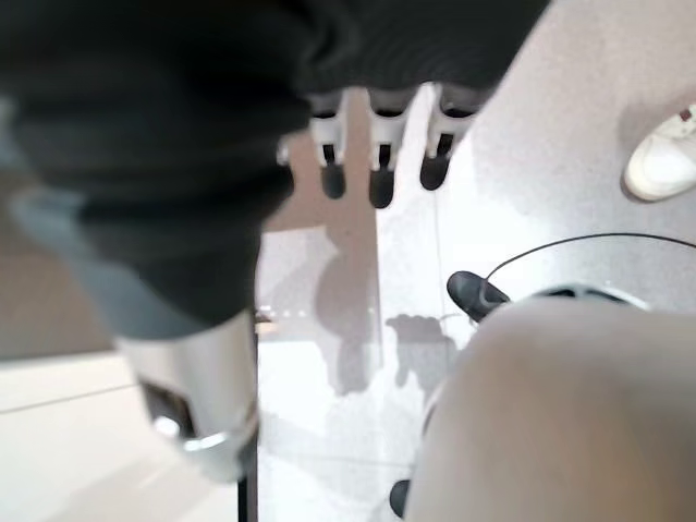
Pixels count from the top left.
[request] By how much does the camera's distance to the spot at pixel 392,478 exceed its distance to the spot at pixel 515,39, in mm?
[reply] 511
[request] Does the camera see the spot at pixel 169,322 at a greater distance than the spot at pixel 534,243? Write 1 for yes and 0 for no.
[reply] 0
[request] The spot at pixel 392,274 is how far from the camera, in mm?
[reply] 627
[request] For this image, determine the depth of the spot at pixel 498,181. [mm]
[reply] 602
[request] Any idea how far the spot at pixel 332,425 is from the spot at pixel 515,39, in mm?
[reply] 653
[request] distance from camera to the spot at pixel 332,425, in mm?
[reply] 621
